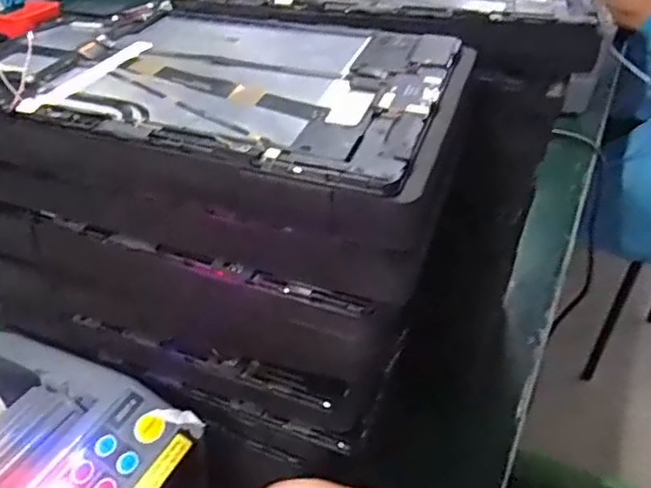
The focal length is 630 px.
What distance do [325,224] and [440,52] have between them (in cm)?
13.1

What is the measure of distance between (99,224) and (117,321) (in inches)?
2.95

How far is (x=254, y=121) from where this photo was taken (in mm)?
262

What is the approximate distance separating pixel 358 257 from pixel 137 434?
0.158 metres

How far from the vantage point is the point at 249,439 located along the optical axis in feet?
1.147

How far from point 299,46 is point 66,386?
227 millimetres

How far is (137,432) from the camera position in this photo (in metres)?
0.312

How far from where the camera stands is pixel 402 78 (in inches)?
11.41

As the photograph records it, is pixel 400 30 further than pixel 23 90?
Yes

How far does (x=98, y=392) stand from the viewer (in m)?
0.324

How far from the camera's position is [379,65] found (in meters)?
0.302

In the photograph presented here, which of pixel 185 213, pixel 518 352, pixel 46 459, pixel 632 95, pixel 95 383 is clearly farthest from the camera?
pixel 632 95

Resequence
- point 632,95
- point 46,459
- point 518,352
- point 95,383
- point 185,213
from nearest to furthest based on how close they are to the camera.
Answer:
point 185,213, point 46,459, point 95,383, point 518,352, point 632,95

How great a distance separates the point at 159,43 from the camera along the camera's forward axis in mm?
335

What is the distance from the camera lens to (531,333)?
1.905 feet

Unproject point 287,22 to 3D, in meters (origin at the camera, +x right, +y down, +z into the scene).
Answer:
(-0.023, -0.128, 0.357)

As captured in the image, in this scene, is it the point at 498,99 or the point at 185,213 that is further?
the point at 498,99

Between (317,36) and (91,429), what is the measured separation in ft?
0.783

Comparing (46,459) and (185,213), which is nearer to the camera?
(185,213)

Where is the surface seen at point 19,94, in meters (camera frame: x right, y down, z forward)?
(-0.142, -0.070, 0.270)

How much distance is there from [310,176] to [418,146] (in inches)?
1.80

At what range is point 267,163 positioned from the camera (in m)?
0.234

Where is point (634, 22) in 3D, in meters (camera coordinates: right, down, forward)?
(0.532, -0.394, 1.196)
